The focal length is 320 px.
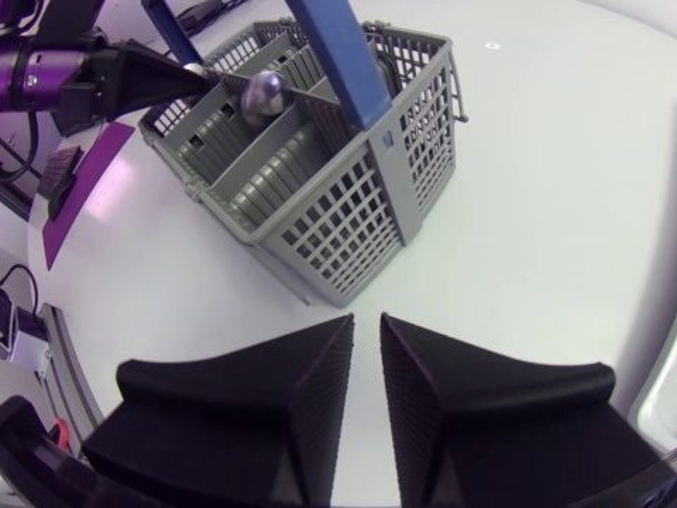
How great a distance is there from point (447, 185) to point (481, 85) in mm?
136

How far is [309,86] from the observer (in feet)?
0.734

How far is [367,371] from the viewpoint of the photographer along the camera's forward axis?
199mm

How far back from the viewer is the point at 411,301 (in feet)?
0.687

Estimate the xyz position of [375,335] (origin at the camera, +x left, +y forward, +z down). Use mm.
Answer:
(-24, 208, 54)

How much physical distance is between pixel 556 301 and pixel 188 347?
293mm

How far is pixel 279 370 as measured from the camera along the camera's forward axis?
0.056 metres

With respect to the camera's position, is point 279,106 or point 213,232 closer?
point 279,106

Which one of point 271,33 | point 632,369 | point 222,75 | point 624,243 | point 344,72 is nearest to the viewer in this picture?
point 344,72

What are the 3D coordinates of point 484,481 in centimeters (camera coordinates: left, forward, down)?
(-1.7, 2.9, 2.9)

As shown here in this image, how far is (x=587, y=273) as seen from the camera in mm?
170

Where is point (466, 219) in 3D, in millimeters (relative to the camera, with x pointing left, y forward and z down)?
(-92, 219, -25)

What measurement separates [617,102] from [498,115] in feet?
0.479

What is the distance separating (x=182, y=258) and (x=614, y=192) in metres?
0.401

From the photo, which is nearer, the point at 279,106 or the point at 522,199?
the point at 279,106

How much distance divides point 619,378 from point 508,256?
12.0cm

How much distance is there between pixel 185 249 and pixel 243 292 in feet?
0.329

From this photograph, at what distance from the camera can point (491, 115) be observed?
0.250 meters

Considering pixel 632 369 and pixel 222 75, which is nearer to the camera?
pixel 632 369

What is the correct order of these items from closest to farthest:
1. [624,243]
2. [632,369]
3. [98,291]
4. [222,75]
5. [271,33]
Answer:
[632,369], [624,243], [222,75], [271,33], [98,291]

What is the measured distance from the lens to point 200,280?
0.282 metres

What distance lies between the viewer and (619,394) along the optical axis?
0.130 m

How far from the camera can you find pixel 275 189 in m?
0.174
